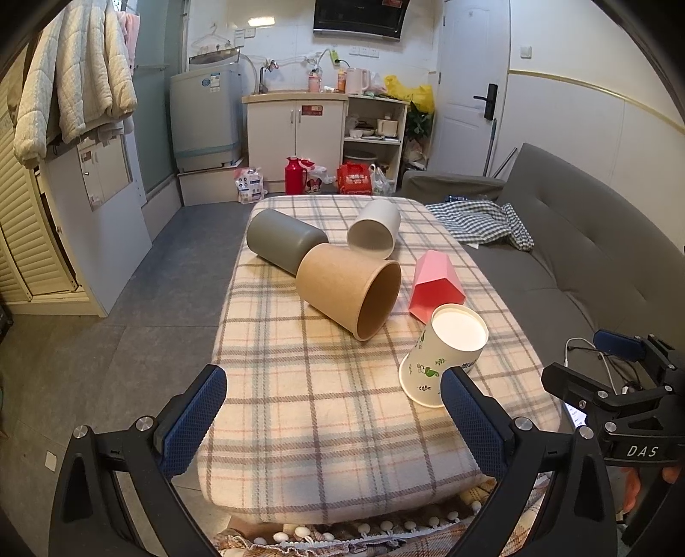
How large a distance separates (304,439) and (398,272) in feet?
0.621

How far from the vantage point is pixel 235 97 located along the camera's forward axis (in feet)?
4.645

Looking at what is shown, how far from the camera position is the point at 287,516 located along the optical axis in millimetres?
146

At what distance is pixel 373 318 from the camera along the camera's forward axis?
0.972ft

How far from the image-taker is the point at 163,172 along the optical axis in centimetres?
144.2

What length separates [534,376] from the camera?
9.52 inches

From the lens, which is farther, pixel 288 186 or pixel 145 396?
pixel 288 186

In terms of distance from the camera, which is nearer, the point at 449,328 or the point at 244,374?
the point at 449,328

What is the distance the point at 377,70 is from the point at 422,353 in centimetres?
240.6

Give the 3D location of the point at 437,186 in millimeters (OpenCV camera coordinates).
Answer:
(478, -489, 1068)

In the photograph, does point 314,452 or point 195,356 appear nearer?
point 314,452

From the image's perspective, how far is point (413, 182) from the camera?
1058 millimetres

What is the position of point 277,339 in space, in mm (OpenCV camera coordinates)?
(-60, 49, 278)

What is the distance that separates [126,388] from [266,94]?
1.881 m

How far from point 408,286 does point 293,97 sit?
178.3 centimetres

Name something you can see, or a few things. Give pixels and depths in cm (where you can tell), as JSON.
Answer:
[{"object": "grey sofa", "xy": [578, 257]}, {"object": "white cup", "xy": [374, 229], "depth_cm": 38.2}, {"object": "plaid table", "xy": [334, 424], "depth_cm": 21.0}, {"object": "grey cup", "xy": [284, 241], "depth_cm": 32.4}, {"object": "pink faceted cup", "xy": [436, 284], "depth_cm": 27.0}, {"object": "brown paper cup", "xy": [349, 291], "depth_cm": 23.7}]

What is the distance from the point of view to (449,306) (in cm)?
21.5

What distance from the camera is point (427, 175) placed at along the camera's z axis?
1.054 metres
